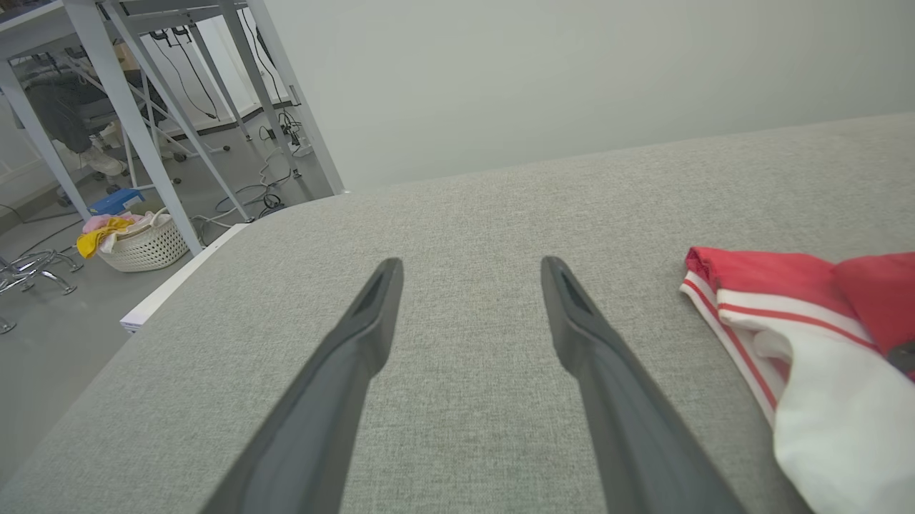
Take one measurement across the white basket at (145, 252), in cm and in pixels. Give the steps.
True size: about 12.8 cm
Edges: (133, 234), (156, 268)
Size in the image = sqrt((156 - 133)^2 + (268 - 234)^2) = 41 px
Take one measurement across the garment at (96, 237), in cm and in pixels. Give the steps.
True size: about 16.4 cm
Edges: (78, 251), (121, 218)
Size in the image = sqrt((121 - 78)^2 + (251 - 218)^2) = 54 px
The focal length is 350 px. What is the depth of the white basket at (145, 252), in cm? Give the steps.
Distance = focal length * true size / size in the image = 350 * 12.8 / 41 = 109.3 cm
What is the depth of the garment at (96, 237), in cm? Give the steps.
Distance = focal length * true size / size in the image = 350 * 16.4 / 54 = 106.3 cm
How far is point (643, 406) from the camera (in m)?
0.06
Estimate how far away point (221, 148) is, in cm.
220.2
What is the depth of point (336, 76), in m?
0.58
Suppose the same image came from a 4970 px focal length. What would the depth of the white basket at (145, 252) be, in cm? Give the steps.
Distance = focal length * true size / size in the image = 4970 * 12.8 / 41 = 1551.6 cm
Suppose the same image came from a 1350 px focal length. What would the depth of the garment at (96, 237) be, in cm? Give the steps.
Distance = focal length * true size / size in the image = 1350 * 16.4 / 54 = 410.0 cm
